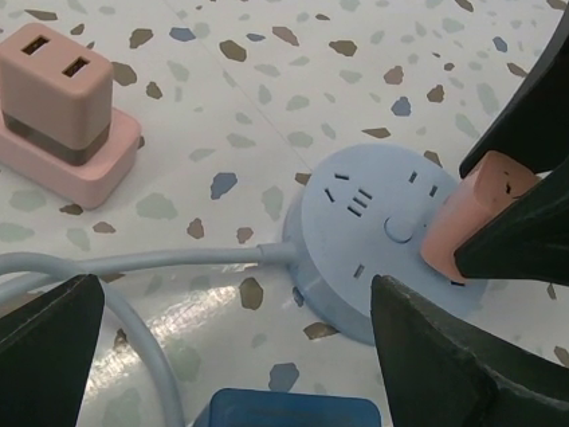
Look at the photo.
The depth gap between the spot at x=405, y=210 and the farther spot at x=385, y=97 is 75mm.
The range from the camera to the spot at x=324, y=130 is 311mm.
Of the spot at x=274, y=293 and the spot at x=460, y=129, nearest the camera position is the spot at x=274, y=293.
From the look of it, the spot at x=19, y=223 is 236mm from the camera.
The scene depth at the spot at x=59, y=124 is 204mm.
